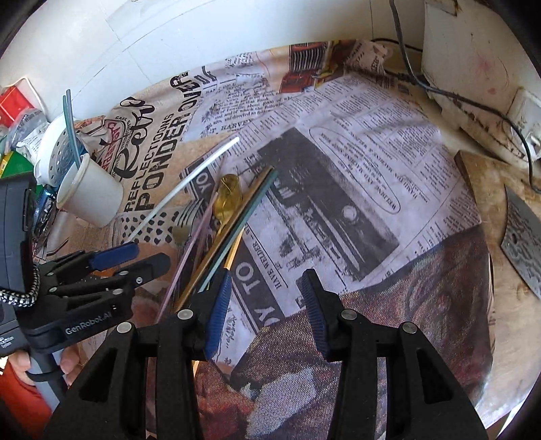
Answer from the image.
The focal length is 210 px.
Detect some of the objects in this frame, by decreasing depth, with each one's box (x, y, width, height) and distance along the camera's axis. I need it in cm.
- white straw: [127, 136, 112, 105], 23.5 cm
- silver fork: [172, 199, 31, 52], 20.9 cm
- purple straw: [155, 193, 63, 131], 20.5 cm
- gold spoon: [213, 174, 29, 61], 18.9 cm

